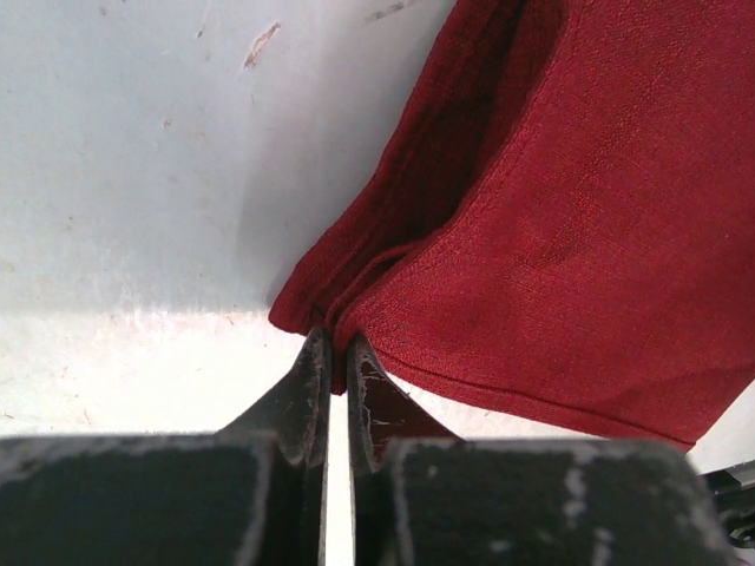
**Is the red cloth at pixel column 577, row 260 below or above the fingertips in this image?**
above

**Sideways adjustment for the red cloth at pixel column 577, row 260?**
right: 7.9cm

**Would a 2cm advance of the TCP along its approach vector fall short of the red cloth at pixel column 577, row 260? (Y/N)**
Y

